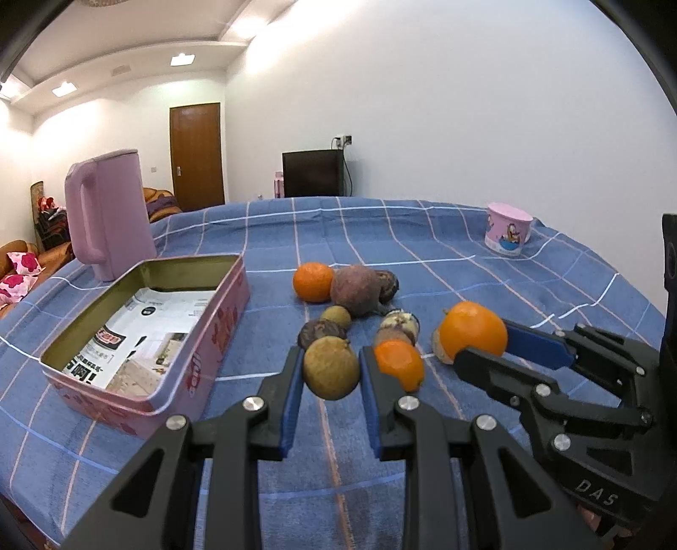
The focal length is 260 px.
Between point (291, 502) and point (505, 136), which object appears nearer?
point (291, 502)

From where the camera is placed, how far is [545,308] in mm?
239

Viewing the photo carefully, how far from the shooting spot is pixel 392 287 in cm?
25.9

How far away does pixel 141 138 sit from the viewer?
266.1cm

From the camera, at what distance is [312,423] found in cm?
14.4

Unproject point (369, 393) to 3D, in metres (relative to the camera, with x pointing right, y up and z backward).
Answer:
(0.014, -0.037, -0.086)

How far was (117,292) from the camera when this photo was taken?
218 millimetres

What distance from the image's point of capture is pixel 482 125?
2.885ft

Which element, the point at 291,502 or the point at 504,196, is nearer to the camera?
the point at 291,502

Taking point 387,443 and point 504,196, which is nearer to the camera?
point 387,443

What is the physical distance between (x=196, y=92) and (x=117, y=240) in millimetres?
4481

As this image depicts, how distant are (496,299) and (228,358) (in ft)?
0.977

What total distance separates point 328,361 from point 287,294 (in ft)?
0.621

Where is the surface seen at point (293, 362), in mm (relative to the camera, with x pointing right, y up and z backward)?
(-16, -30, -103)

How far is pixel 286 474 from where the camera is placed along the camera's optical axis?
0.369ft

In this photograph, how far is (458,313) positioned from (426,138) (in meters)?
1.396

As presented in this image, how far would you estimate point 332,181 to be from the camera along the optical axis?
66.25 inches

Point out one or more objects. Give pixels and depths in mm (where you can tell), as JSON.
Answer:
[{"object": "open pink tin", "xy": [148, 339], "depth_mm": 204}, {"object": "tall pink kettle", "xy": [108, 216]}, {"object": "pink cartoon mug", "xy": [506, 229], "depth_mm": 401}, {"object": "yellow-brown round fruit", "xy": [331, 372], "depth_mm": 102}]
